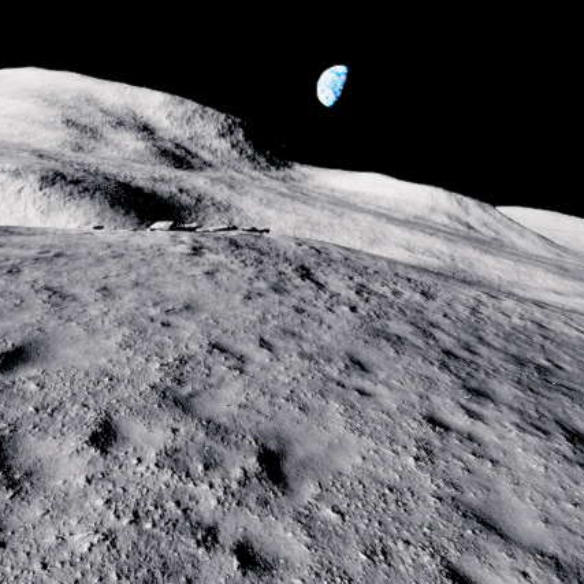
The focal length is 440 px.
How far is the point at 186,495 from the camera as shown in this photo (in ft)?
14.5

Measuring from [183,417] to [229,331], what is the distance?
3.56 m

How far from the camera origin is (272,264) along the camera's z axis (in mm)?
17886

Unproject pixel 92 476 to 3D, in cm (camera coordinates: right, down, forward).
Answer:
(-195, 183, 447)

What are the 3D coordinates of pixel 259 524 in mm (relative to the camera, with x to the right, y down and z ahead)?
(-300, 2235, 4180)

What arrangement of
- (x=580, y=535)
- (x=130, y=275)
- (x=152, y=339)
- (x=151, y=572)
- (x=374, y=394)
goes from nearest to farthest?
(x=151, y=572) < (x=580, y=535) < (x=374, y=394) < (x=152, y=339) < (x=130, y=275)

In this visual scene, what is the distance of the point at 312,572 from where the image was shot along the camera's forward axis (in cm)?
372

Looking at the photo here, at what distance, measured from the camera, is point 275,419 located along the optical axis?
20.1 feet

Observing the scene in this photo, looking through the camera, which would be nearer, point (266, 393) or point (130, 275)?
point (266, 393)

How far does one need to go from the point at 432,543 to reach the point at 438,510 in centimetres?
56

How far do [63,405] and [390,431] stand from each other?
14.3 ft

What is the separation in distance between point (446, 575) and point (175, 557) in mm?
2455

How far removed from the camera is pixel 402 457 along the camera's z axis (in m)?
5.73

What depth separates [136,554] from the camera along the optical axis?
3.67 metres

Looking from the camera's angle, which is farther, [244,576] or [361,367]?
[361,367]

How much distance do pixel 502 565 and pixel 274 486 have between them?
2.45 m

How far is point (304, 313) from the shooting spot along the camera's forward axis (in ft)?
38.3

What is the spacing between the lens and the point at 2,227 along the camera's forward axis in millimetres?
15952

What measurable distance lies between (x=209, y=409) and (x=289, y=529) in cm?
230

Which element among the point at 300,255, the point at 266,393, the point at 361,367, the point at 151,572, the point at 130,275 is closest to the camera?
the point at 151,572

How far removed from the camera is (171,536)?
389 centimetres

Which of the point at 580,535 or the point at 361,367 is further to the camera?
the point at 361,367

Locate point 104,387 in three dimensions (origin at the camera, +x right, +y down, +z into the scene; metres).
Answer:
(-2.52, 1.32, 6.18)
